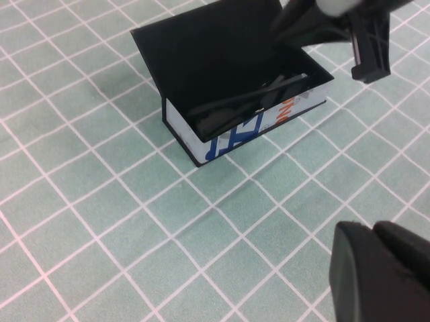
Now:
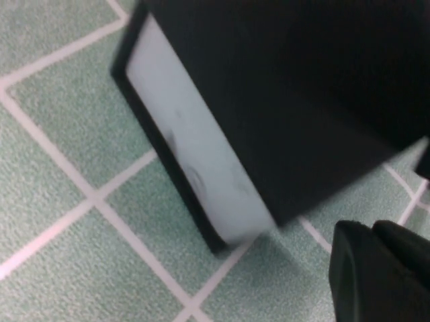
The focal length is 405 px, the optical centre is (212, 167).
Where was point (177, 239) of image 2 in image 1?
[185, 158]
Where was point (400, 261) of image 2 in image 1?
on the gripper
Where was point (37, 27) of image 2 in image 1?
[147, 105]
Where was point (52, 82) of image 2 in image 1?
[151, 119]
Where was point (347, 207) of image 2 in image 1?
[253, 152]
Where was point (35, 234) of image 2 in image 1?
[145, 155]
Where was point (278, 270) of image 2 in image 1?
[220, 168]
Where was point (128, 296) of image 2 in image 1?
[169, 171]
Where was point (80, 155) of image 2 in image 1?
[158, 137]
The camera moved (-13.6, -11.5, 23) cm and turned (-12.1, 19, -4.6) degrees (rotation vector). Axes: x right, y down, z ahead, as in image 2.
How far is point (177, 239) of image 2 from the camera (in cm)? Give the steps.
Match in image 1: (185, 158)
Lens distortion: small
With the camera's turn undone = (185, 158) rotated by (12.1, -19, 4.6) degrees = (43, 57)
Shift in y = 57 − 239 = -182 px
Pixels from centre = 57 − 167 = -110 px
Depth = (focal length × move down − pixels from centre × move ahead) / shift = (405 × (-11.5) − (-110) × 23) / (-182) = (-4657.5 − (-2530)) / (-182) = -2127.5 / (-182) = 11.7 cm
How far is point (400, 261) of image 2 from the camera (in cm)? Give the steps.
Match in image 1: it moves with the camera, so can't triangulate
Estimated depth ≈ 8.7 cm
